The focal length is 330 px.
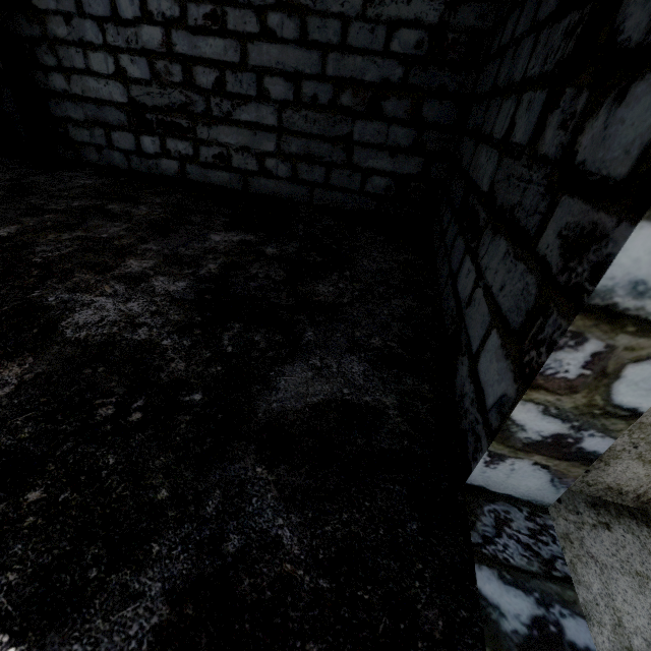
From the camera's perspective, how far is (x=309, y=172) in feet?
12.7

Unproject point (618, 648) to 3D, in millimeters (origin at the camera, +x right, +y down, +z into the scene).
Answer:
(802, 882, 889)

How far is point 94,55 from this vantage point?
12.2 ft

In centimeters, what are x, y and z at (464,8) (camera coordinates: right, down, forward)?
(122, -279, 287)

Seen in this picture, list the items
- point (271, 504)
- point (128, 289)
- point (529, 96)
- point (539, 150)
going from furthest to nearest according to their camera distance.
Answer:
point (128, 289)
point (529, 96)
point (539, 150)
point (271, 504)

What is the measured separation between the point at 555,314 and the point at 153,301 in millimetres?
1979

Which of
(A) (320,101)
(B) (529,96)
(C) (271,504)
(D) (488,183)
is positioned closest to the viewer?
(C) (271,504)

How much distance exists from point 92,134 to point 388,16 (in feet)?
12.5

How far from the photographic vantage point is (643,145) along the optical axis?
2.30ft

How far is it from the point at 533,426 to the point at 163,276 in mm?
2223

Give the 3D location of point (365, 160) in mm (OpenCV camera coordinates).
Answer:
(453, -1866, 3674)

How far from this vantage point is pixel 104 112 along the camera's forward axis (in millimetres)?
4035

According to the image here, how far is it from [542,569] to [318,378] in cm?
104

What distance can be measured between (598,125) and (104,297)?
233 centimetres

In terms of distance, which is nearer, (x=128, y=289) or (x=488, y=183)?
(x=488, y=183)

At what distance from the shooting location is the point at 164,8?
3344 mm

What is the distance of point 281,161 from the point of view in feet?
12.7

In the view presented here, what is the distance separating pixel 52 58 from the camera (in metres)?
3.84

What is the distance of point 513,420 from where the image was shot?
3.30 feet

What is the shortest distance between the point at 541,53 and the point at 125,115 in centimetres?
447

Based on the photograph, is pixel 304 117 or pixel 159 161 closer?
pixel 304 117

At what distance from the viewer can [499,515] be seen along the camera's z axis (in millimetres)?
1142

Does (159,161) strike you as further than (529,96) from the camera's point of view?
Yes
